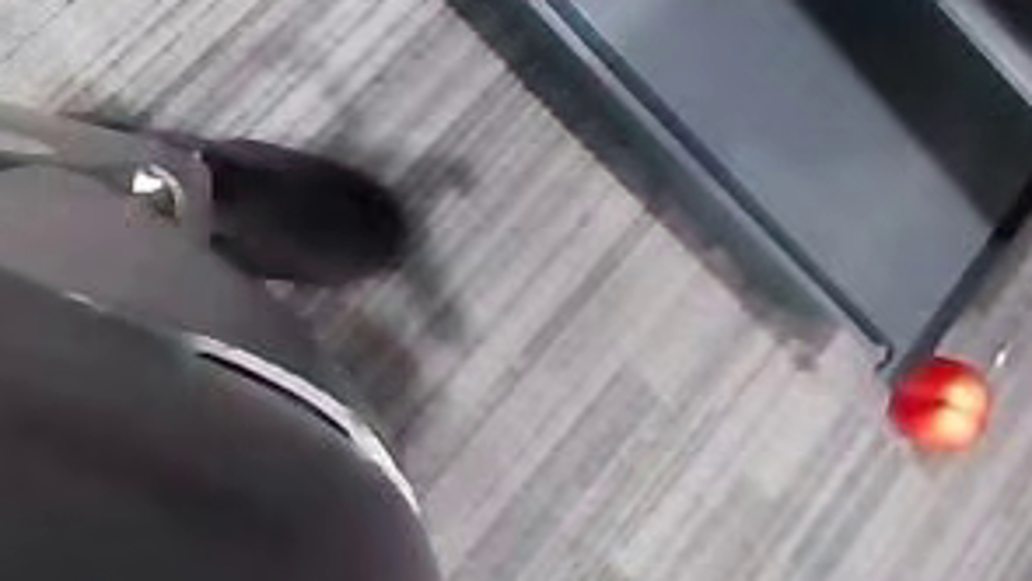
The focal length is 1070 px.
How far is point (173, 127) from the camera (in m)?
0.531
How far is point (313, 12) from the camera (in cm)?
55.5
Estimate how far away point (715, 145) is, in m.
0.506
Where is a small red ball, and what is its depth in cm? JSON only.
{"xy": [946, 400], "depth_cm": 66.5}
